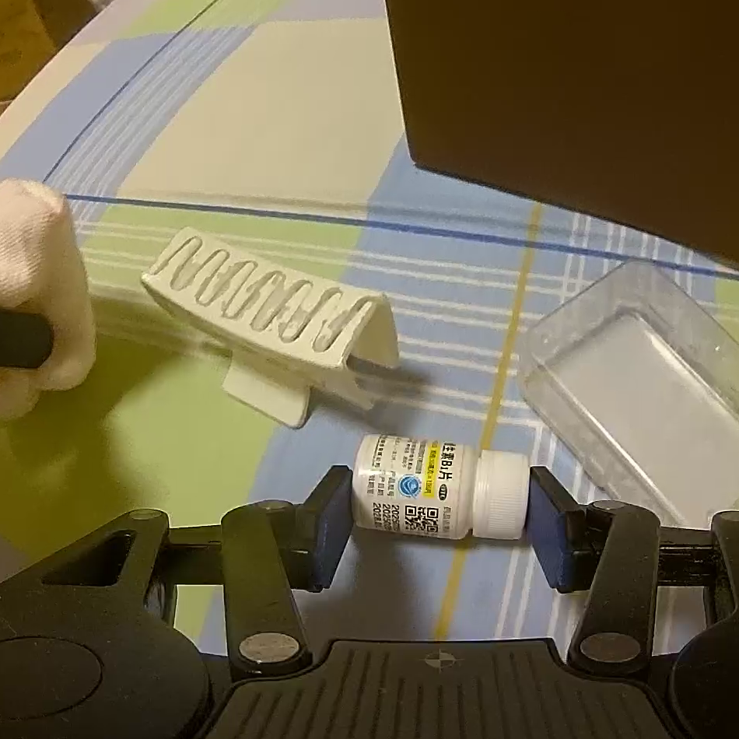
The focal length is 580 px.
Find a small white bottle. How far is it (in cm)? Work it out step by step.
Position in the image: (411, 485)
Endpoints: (435, 536), (445, 442)
Size in pixels = √((445 − 435)² + (536 − 442)²) = 95 px
True size ≈ 2.3 cm
Depth = focal length × true size / size in pixels = 580 × 2.3 / 95 = 14.0 cm
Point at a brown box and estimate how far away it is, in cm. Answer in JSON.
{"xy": [719, 53], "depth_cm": 14.1}
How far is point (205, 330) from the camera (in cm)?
17.8
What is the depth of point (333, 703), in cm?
4.8
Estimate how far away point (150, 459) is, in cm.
18.7
